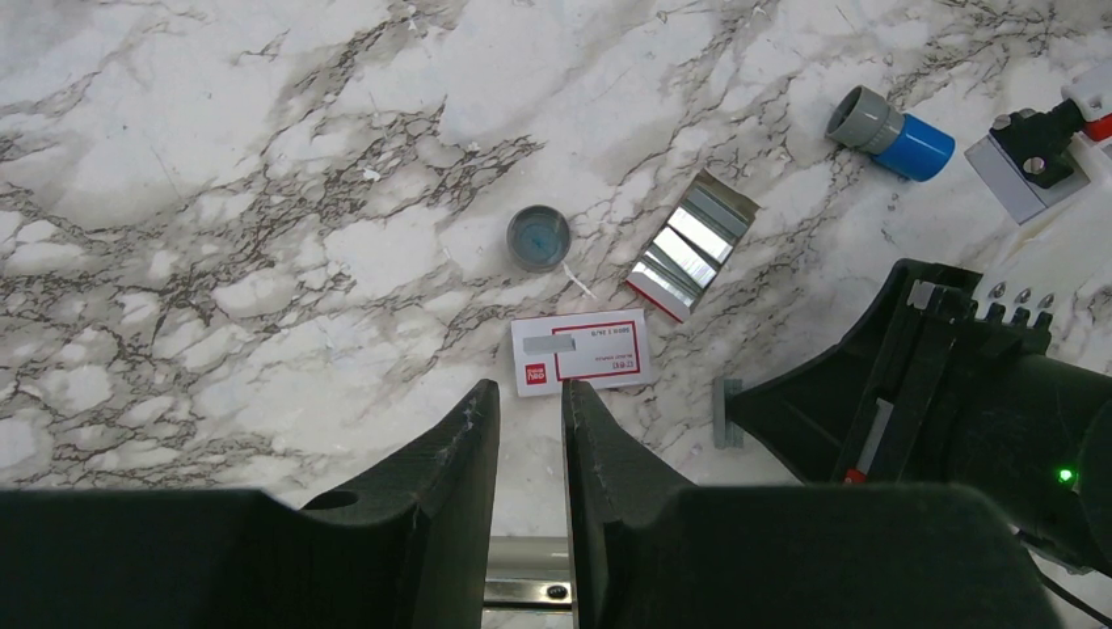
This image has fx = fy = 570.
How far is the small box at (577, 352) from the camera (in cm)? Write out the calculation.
Actual size ≈ 6.7 cm
Opposite edges: (514, 359), (646, 345)
Apparent size = sqrt((646 - 514)^2 + (359 - 345)^2) = 133 px
Distance = focal length * actual size / apparent size = 570 * 6.7 / 133 = 28.7 cm
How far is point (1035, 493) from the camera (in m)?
0.169
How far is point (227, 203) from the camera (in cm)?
28.7
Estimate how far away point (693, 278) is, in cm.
29.9
